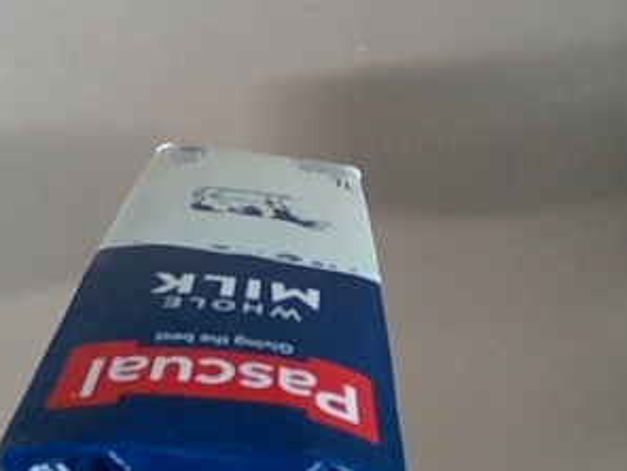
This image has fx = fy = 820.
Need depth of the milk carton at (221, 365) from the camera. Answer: 5.5 inches
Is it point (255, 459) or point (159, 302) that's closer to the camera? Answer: Point (255, 459)
